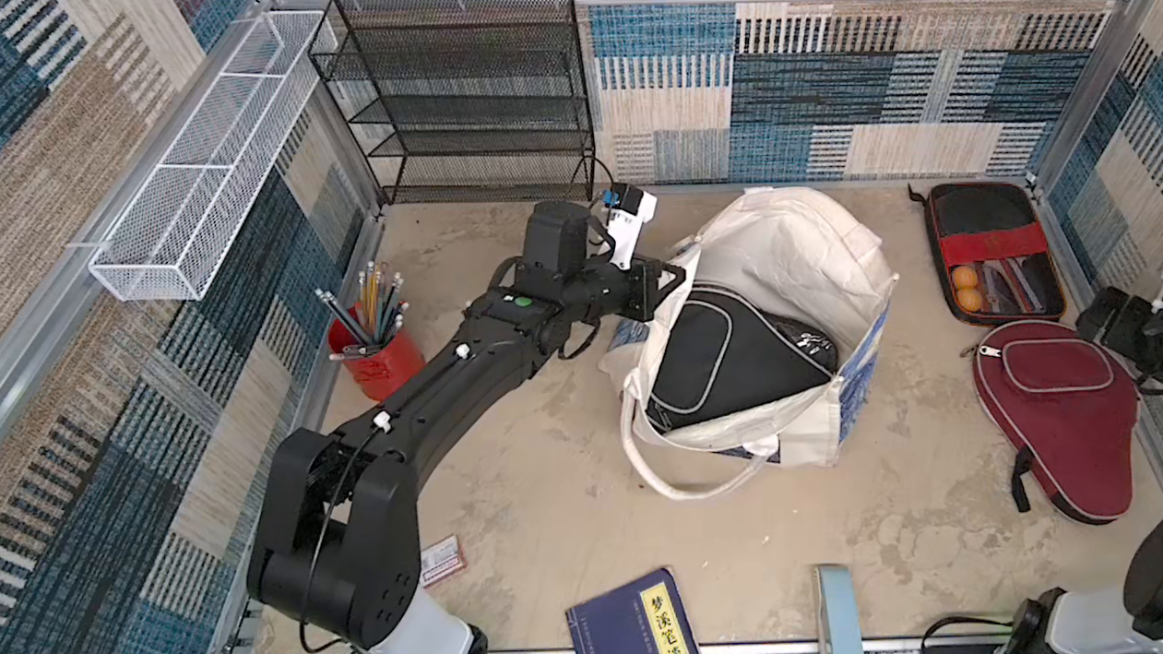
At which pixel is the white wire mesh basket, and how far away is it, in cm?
(178, 234), 72.0 cm
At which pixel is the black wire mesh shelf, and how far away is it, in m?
(440, 99), 1.113 m
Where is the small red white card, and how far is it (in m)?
(451, 560), 0.835 m
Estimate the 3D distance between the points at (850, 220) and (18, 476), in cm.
84.6
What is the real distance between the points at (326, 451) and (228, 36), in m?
0.67
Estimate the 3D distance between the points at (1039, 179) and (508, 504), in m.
1.03
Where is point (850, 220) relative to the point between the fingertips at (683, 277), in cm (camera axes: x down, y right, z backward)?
-6.8, 20.4, -0.7
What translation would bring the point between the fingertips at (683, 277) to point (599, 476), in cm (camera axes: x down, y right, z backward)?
26.2, -11.0, -6.6
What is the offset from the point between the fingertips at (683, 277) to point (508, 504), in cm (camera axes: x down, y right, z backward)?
28.7, -22.1, -3.7
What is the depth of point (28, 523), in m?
0.61
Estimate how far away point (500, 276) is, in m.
0.69
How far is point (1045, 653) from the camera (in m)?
0.65
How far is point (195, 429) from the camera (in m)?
0.82
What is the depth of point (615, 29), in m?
1.03
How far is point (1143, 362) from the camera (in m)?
0.76
